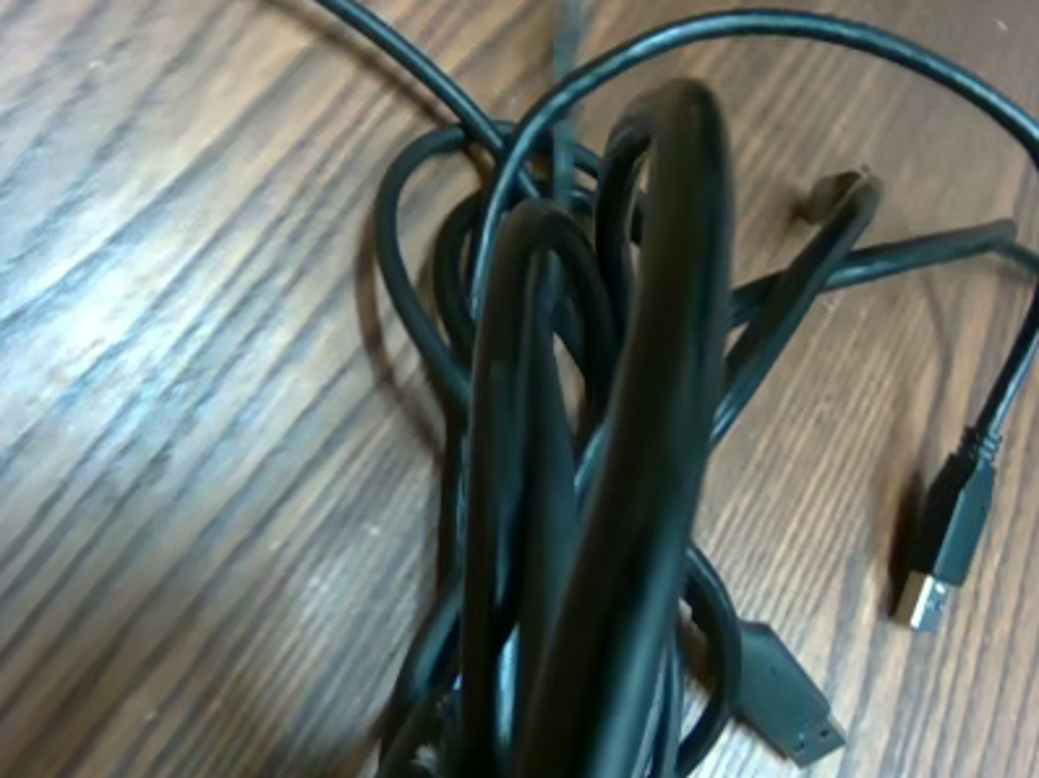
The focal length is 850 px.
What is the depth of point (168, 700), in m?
0.130
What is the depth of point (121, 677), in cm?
12.8
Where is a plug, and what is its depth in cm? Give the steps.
Position in the image: (961, 489)
Opposite edges: (916, 629), (980, 436)
Size in pixels = sqrt((980 - 916)**2 + (629 - 436)**2) = 203 px
Physical size ~ 5.0 cm
Depth = focal length * physical size / size in pixels = 850 * 5.0 / 203 = 20.9 cm
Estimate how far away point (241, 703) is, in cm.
13.4
